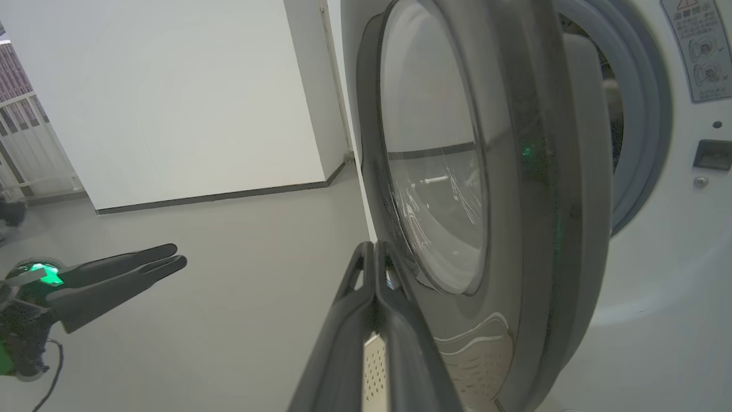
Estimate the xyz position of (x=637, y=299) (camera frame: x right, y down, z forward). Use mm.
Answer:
(245, 85, 264)

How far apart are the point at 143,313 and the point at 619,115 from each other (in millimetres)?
1130

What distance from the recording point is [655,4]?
0.190 metres

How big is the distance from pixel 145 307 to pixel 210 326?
29.7 centimetres

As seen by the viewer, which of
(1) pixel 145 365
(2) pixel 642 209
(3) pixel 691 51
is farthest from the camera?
(1) pixel 145 365

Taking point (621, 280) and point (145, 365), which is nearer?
point (621, 280)

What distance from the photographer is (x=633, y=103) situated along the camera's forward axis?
22.2cm

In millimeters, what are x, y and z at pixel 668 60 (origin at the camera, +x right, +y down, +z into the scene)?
(211, -101, 197)

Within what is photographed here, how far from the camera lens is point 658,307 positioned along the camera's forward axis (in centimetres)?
24.9

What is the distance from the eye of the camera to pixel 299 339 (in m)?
0.672

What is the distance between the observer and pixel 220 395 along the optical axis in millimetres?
576

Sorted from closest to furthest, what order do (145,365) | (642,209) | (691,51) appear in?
(691,51) < (642,209) < (145,365)

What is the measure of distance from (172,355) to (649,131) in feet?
2.997

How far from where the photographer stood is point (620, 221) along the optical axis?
0.866 feet

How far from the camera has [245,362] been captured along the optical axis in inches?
25.22

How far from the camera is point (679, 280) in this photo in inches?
9.14

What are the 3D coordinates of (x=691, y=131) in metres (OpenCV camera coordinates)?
(0.231, -0.052, 0.201)

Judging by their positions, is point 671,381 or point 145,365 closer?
point 671,381

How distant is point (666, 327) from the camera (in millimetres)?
248

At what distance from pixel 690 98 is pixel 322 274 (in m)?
0.828

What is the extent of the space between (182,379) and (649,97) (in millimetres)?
851

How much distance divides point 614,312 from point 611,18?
258 mm
